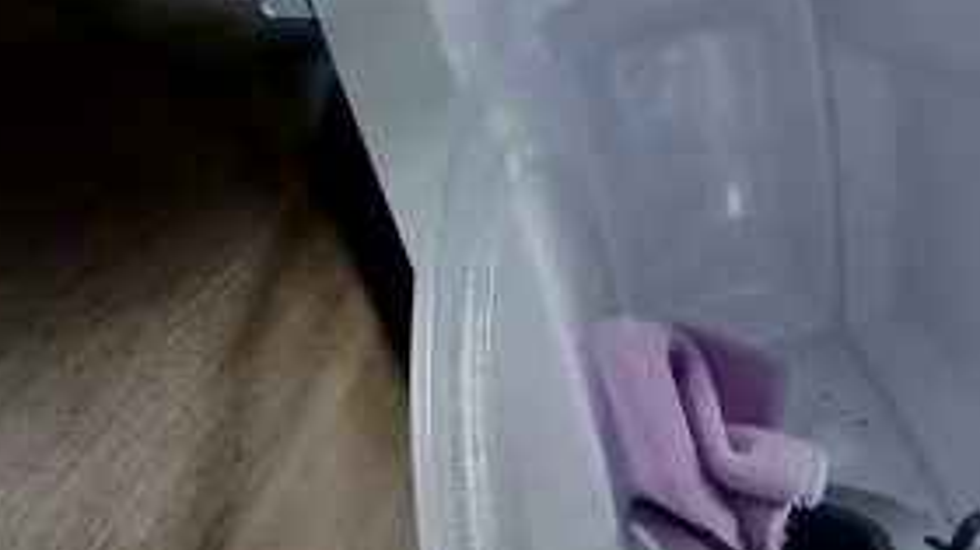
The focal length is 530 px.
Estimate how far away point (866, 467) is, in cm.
27.3
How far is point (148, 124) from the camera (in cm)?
9.0
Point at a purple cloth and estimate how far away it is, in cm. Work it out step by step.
Pixel: (694, 408)
Edges: (599, 379), (822, 491)
Apparent span = √((822 − 599)² + (491 − 379)²) = 250 px
Physical span ≈ 8.6 cm
Depth = focal length × physical span ÷ apparent span = 530 × 8.6 ÷ 250 = 18.2 cm
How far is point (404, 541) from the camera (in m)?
0.159
